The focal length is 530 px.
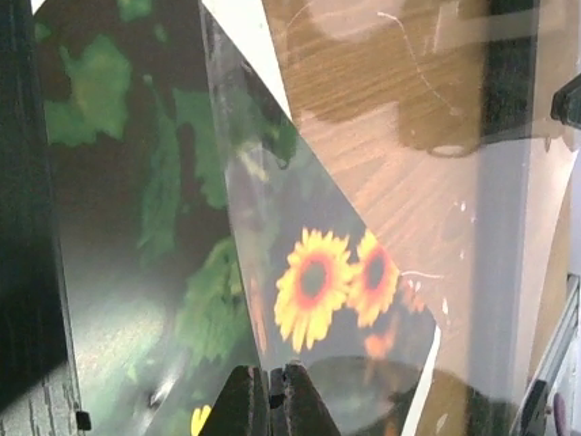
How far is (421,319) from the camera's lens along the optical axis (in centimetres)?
29.5

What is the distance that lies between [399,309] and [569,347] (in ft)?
1.803

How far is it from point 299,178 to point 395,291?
10.1cm

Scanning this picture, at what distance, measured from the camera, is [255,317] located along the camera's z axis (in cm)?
17.9

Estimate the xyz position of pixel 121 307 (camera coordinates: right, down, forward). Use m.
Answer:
(-0.043, 0.023, 0.134)

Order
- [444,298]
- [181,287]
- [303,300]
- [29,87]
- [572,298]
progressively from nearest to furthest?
1. [29,87]
2. [181,287]
3. [303,300]
4. [444,298]
5. [572,298]

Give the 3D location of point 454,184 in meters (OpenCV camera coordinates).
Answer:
(0.095, -0.020, 0.314)

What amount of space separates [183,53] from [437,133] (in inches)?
7.06

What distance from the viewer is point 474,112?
0.327 meters

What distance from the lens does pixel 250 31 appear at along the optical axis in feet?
0.529

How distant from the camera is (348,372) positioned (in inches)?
9.27

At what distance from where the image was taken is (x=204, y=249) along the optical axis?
15.6 cm

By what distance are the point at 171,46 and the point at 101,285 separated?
0.210 feet

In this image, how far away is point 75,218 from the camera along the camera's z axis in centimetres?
12.1

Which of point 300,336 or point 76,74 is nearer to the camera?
point 76,74

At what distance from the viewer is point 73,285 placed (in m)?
0.122

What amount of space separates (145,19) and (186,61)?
1.6 cm

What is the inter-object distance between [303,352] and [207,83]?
0.109m

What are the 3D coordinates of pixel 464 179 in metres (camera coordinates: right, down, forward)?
(0.106, -0.023, 0.328)

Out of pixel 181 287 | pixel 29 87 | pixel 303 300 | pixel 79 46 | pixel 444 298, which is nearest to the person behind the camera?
pixel 29 87

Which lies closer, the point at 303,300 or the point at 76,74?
the point at 76,74

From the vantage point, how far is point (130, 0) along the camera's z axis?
0.126 meters

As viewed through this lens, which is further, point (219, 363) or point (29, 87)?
point (219, 363)
